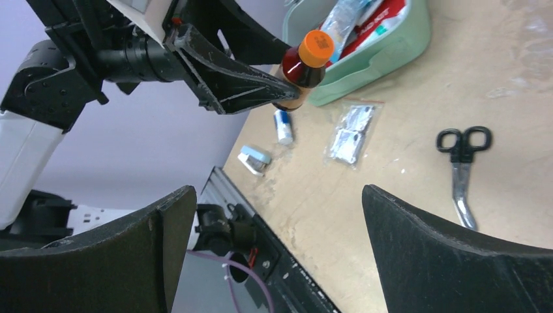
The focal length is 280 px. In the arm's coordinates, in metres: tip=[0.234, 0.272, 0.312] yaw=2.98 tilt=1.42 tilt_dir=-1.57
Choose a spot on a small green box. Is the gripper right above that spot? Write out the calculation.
Small green box: at (375, 60)
Where the gripper would land: (467, 249)
Error right in the image ≈ -0.037 m
Error up in the image ≈ 0.283 m
Image right, in the arm's axes = (cos(yaw), sin(yaw)) = (cos(2.98), sin(2.98)) = (-0.987, 0.161)
Image up, in the arm's axes = (-sin(yaw), cos(yaw)) = (-0.161, -0.987)
Move = error right × image right + error up × image up = -0.037 × (-0.987, 0.161) + 0.283 × (-0.161, -0.987) = (-0.009, -0.285) m
Target = tip + move = (0.234, 0.272) + (-0.009, -0.285) = (0.225, -0.013) m
Length of the move = √((-0.009)² + (-0.285)²) = 0.285 m
Lined up (within 0.02 m)? 0.285 ≥ 0.02, so no
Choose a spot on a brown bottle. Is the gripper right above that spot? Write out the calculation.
Brown bottle: at (302, 68)
Where the gripper would land: (467, 249)
Error right in the image ≈ -0.026 m
Error up in the image ≈ 0.138 m
Image right, in the arm's axes = (cos(yaw), sin(yaw)) = (cos(2.98), sin(2.98)) = (-0.987, 0.161)
Image up, in the arm's axes = (-sin(yaw), cos(yaw)) = (-0.161, -0.987)
Move = error right × image right + error up × image up = -0.026 × (-0.987, 0.161) + 0.138 × (-0.161, -0.987) = (0.003, -0.140) m
Target = tip + move = (0.234, 0.272) + (0.003, -0.140) = (0.237, 0.132) m
Length of the move = √(0.003² + (-0.140)²) = 0.140 m
Lined up (within 0.02 m)? 0.140 ≥ 0.02, so no
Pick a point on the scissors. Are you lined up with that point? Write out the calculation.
Scissors: at (462, 151)
Where the gripper would land: (467, 249)
Error right in the image ≈ 0.025 m
Error up in the image ≈ 0.118 m
Image right, in the arm's axes = (cos(yaw), sin(yaw)) = (cos(2.98), sin(2.98)) = (-0.987, 0.161)
Image up, in the arm's axes = (-sin(yaw), cos(yaw)) = (-0.161, -0.987)
Move = error right × image right + error up × image up = 0.025 × (-0.987, 0.161) + 0.118 × (-0.161, -0.987) = (-0.044, -0.112) m
Target = tip + move = (0.234, 0.272) + (-0.044, -0.112) = (0.190, 0.160) m
Length of the move = √((-0.044)² + (-0.112)²) = 0.120 m
Lined up (within 0.02 m)? 0.120 ≥ 0.02, so no
